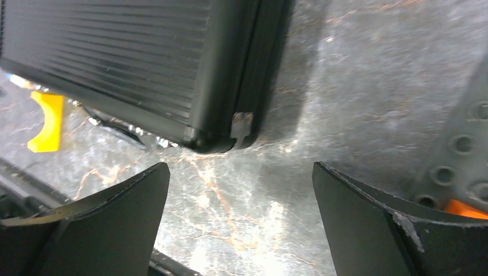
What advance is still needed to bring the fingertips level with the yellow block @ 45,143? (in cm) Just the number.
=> 11.7
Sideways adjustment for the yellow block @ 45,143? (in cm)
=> 25.7 to the left
